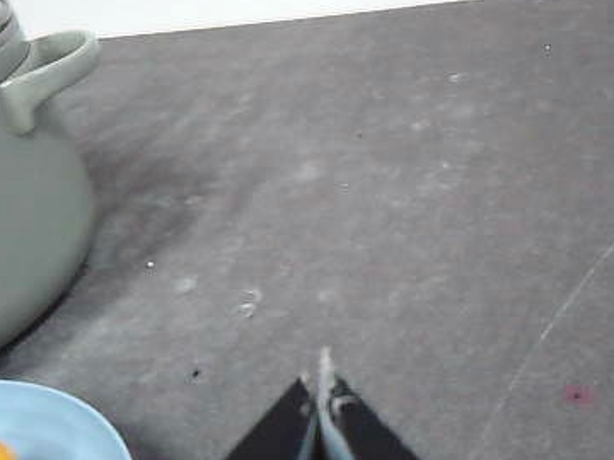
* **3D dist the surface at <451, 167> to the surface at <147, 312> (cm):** 19.6
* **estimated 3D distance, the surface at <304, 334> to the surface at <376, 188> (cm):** 13.4
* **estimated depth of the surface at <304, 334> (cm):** 34.6
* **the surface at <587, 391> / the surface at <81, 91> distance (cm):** 55.0
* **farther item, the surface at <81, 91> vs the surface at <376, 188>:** surface at <81, 91>
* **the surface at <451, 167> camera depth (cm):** 45.4
